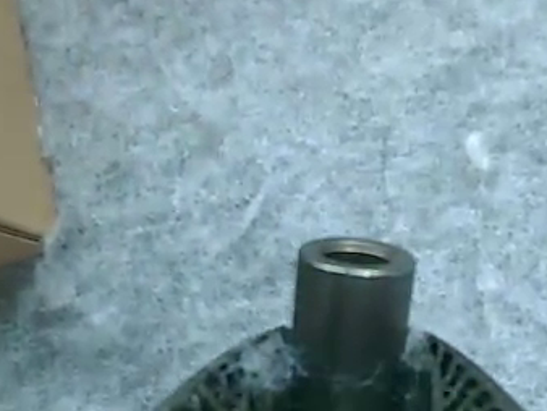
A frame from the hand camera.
quick q: point (x=68, y=183) farther from cam than point (x=462, y=201)?
=> yes
Judge whether point (x=282, y=287) lies more than 0.1 m away from the camera.
=> yes
Tell me the distance between the camera and point (x=0, y=175). [m] Round it.
=> approx. 0.17 m
distance camera point (x=106, y=125)
[m] Round it.
=> approx. 0.19 m
Camera distance of point (x=473, y=29), in m? Round it.
=> approx. 0.17 m
Does point (x=246, y=94) sit beyond the 0.074 m mark from the camera?
=> yes
